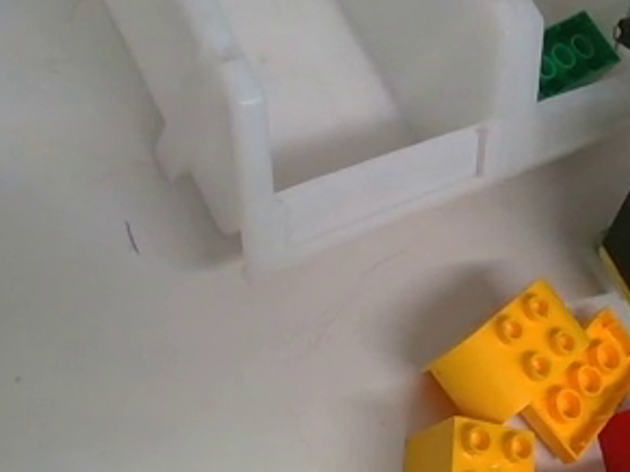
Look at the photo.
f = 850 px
Question: Tell me how wide the square yellow brick at 501,369 is. [cm] Leave out the unit.
Answer: 3.0

Question: What's the span of the square yellow brick at 501,369 along its longest direction in cm? Leave out the unit.
Answer: 5.6

